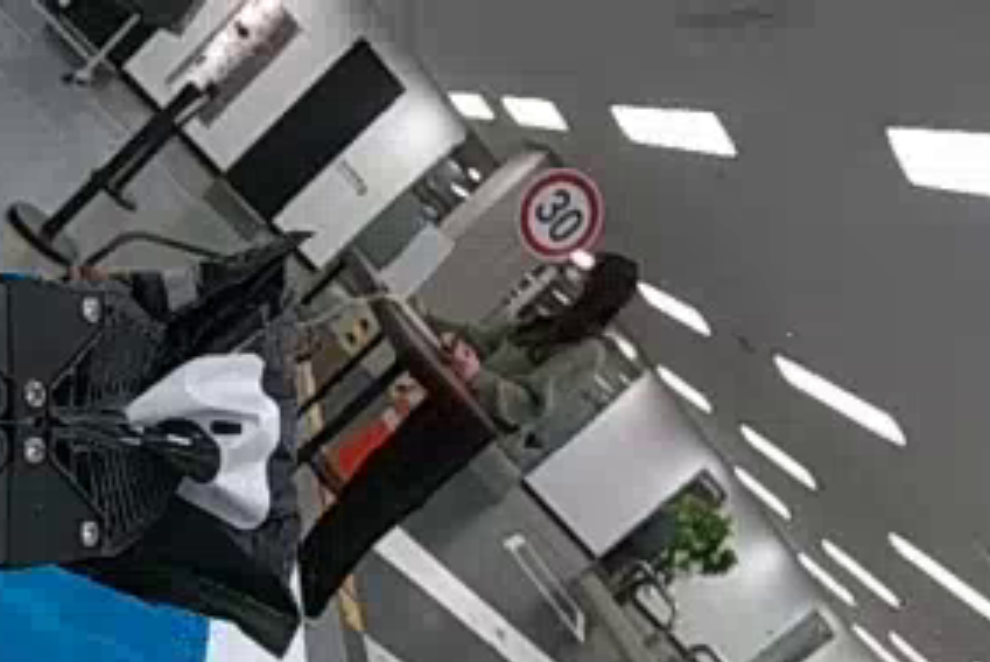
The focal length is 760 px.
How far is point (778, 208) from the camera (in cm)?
390.4
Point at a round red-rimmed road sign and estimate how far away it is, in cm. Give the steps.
Location: (561, 218)
Endpoints: (519, 230), (599, 196)
Apparent size = sqrt((599 - 519)**2 + (230 - 196)**2) = 87 px
Real size ~ 44.8 cm
Depth = focal length * real size / apparent size = 760 * 44.8 / 87 = 391.4 cm
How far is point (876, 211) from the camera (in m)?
3.256
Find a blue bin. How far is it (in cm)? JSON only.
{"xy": [61, 639], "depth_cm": 40.5}
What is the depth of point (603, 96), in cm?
465.3
